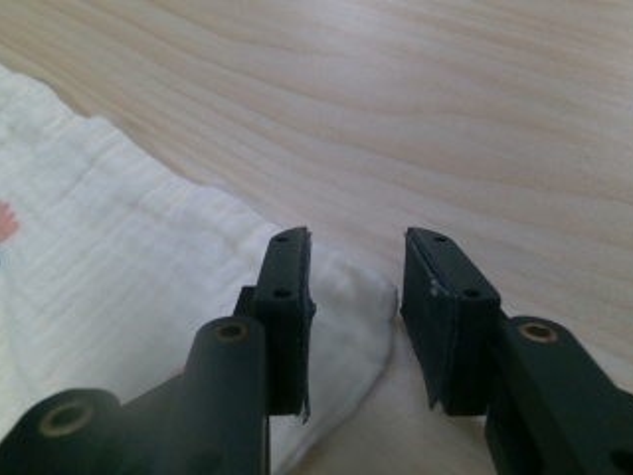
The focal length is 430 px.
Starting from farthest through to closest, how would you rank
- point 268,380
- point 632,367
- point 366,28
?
point 366,28
point 632,367
point 268,380

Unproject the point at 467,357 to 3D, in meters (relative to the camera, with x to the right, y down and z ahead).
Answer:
(0.025, 0.020, 0.072)

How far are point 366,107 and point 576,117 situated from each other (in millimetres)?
64

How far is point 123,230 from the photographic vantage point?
137 mm

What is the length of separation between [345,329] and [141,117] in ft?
0.391

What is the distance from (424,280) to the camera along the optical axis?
82 mm

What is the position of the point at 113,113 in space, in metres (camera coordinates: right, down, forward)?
(-0.079, -0.048, 0.167)

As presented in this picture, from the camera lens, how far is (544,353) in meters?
0.062

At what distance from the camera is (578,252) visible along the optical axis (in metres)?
0.111

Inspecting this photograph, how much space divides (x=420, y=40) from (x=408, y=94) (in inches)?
0.98

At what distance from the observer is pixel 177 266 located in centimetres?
11.2

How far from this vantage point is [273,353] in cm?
7.2

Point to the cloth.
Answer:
(50,287)

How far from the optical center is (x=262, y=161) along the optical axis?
143mm

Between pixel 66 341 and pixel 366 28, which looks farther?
pixel 366 28

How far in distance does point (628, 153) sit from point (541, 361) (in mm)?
91

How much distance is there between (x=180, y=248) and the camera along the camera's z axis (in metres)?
0.121

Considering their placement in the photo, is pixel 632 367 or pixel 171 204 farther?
pixel 171 204
